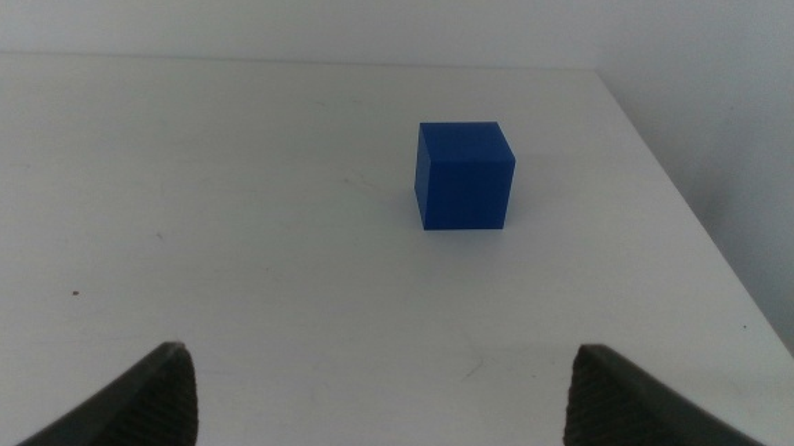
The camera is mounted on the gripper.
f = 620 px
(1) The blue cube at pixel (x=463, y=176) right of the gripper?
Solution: Yes
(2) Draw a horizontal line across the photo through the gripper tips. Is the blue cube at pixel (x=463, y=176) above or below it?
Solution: Above
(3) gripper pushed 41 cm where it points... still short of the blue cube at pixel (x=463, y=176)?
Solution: No
